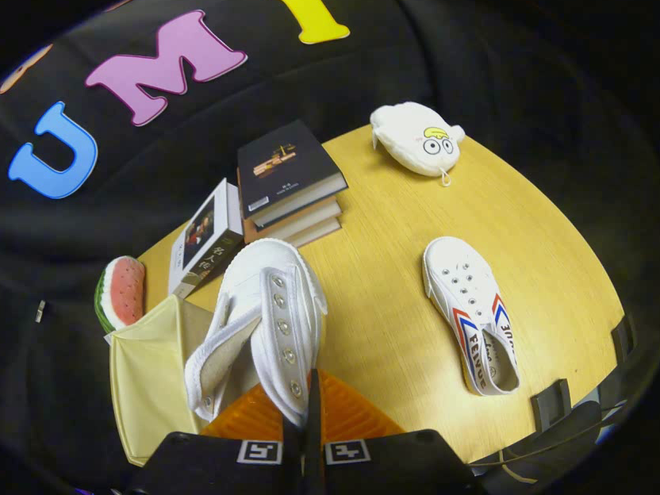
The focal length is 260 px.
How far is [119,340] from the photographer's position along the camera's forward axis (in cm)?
30.0

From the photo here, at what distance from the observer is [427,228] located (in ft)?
1.355

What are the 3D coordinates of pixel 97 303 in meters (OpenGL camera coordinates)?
(-0.596, -0.148, -0.455)

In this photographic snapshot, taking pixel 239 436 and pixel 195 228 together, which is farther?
pixel 195 228

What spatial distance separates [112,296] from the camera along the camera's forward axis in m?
0.474

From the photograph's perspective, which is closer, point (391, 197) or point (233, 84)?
point (391, 197)

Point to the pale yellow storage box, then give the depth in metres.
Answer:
[147, 380], 0.296 metres

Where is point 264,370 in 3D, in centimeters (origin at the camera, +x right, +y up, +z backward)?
(-2.9, -6.4, -10.3)

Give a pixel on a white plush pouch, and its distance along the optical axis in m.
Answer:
[416,138], 0.409 m

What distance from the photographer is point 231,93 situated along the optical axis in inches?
22.06

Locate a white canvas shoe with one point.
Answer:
(258, 324)

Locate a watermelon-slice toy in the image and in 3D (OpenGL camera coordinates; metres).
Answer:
[121,291], at (-0.535, -0.117, -0.506)

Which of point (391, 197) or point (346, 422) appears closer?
point (346, 422)

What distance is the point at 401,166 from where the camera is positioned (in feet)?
1.703

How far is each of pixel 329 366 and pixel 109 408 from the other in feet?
3.393

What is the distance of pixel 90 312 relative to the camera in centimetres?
74.4

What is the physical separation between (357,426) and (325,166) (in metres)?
0.393

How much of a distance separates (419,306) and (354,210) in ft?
0.797

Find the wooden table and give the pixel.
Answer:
(393, 293)

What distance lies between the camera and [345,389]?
0.108 meters

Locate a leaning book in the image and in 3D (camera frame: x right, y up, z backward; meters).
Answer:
[204, 239], at (-0.235, 0.022, -0.450)

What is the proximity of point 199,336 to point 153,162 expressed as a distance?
65.1 cm

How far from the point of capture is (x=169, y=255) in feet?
2.159
